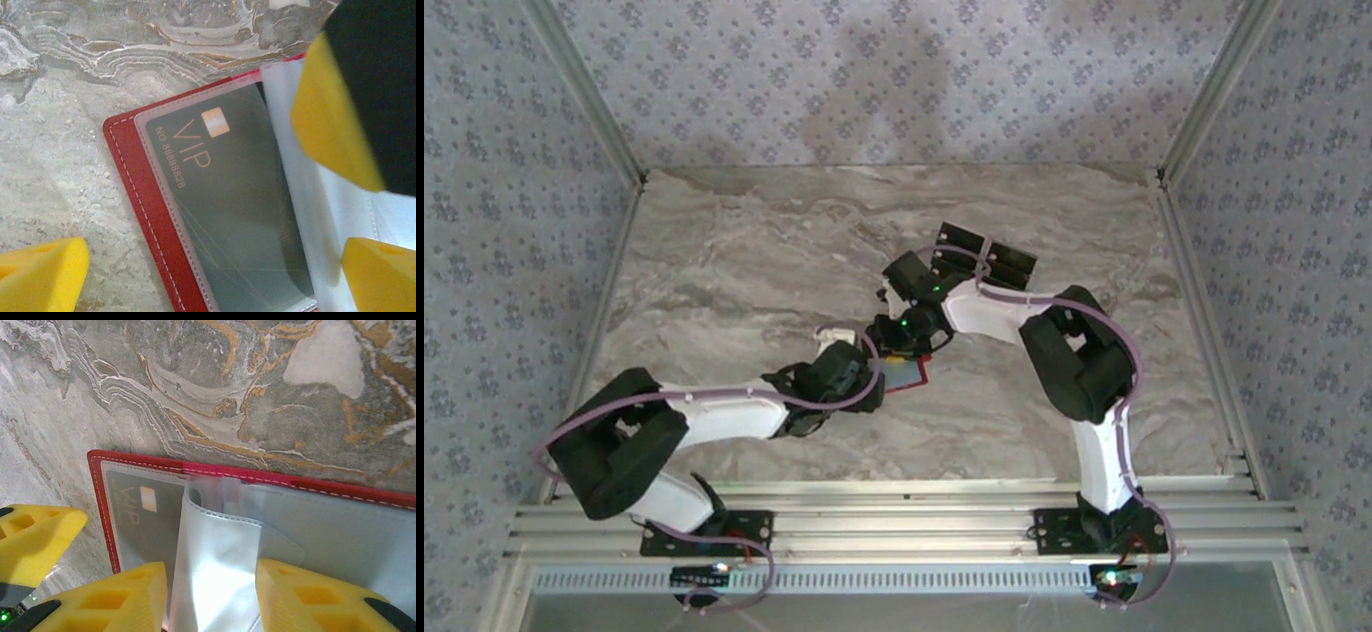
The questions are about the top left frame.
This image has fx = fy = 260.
Distance of the dark grey card printed VIP near (227, 195) from the lens? Report lengths in centimetres. No need to be exact. Answer in a sentence. -> The camera is separated from the dark grey card printed VIP near (227, 195) by 10 centimeters.
